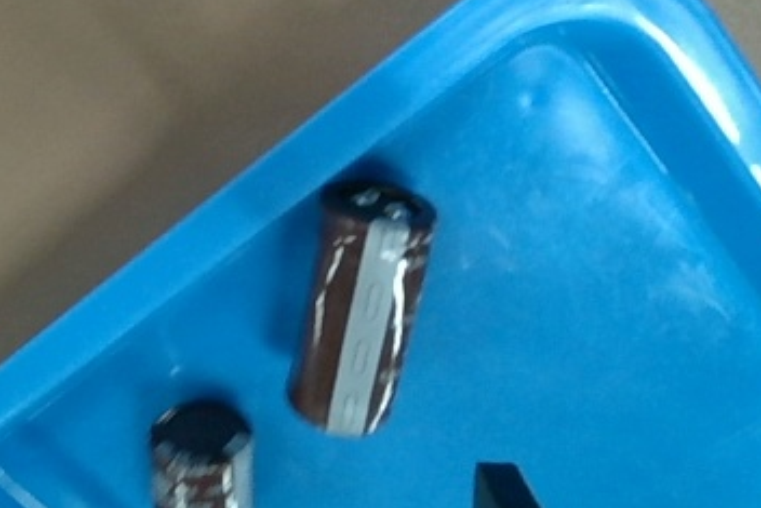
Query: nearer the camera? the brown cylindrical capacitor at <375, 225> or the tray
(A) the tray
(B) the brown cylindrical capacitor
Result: B
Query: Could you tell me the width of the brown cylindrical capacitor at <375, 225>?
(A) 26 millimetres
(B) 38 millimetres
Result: A
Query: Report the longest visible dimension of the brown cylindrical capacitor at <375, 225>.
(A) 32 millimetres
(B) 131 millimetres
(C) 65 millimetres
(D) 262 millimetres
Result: C
